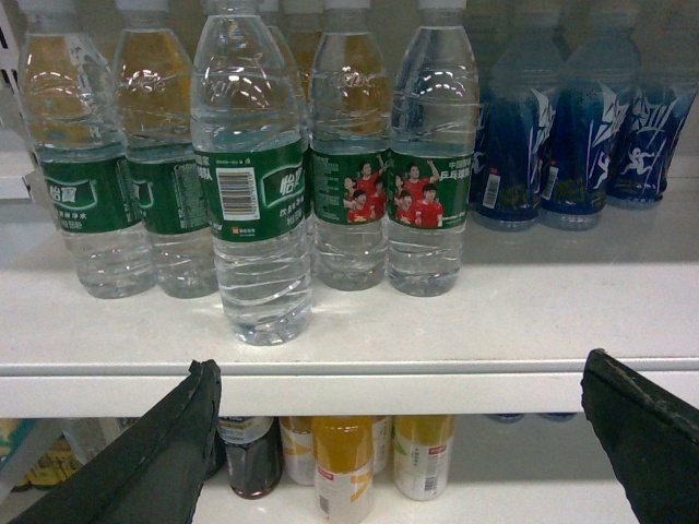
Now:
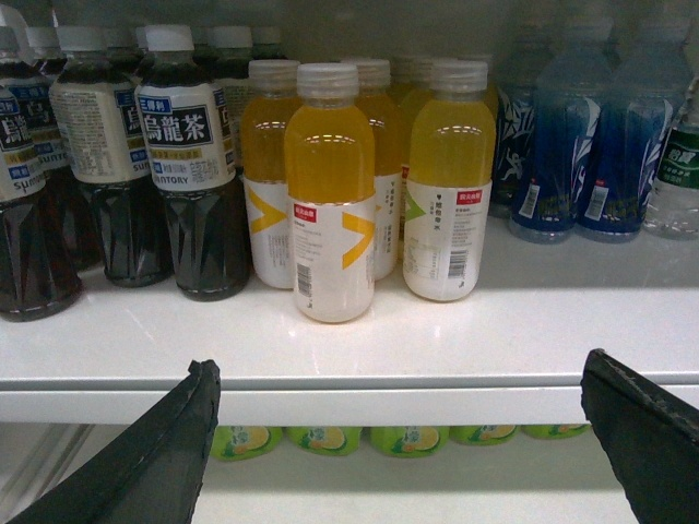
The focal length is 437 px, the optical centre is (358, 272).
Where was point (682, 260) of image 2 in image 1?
hidden
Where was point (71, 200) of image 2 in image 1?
hidden
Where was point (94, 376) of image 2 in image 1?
out of view
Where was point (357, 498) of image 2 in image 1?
out of view
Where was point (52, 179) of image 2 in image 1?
hidden
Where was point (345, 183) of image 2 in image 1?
[354, 462]
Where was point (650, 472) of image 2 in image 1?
on the gripper
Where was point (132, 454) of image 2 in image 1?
on the gripper
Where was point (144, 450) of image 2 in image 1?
on the gripper
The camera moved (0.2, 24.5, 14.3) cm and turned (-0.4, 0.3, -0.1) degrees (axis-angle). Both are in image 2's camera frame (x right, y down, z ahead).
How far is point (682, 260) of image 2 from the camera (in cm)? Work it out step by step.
Same point in image 1: hidden, so can't triangulate
Depth ~ 43.9 cm
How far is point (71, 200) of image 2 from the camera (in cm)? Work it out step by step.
Same point in image 1: hidden, so can't triangulate
Depth ~ 36.8 cm
